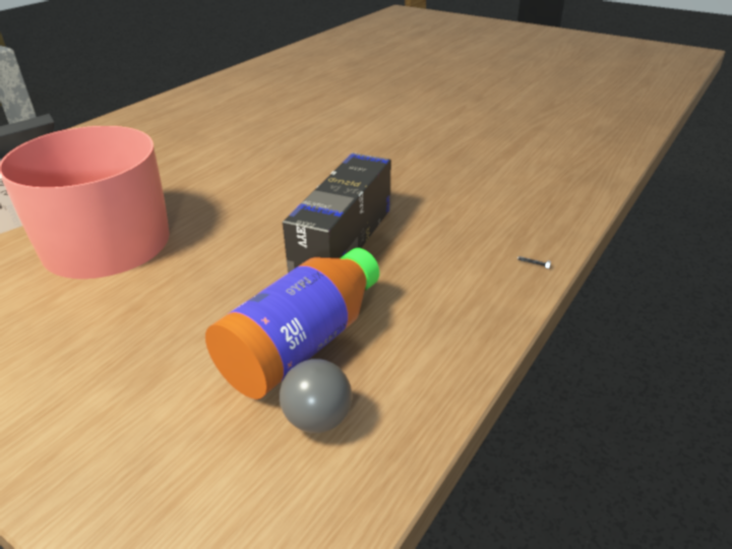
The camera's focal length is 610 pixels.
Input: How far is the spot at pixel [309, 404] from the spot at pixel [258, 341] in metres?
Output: 0.050
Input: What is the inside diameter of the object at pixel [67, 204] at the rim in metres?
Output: 0.113
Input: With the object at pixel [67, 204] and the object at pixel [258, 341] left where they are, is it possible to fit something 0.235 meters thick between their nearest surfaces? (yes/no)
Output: no
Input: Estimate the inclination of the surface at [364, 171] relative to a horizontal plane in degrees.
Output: 0
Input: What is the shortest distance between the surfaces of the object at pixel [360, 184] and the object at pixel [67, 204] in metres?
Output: 0.118
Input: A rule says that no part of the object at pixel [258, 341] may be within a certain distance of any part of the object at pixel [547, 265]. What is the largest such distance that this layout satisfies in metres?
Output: 0.128
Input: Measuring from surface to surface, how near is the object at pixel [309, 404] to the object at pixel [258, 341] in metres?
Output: 0.006
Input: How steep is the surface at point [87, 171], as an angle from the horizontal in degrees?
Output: 88
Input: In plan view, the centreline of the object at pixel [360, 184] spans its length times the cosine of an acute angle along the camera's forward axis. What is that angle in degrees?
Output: 23
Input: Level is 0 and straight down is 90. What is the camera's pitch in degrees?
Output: 36
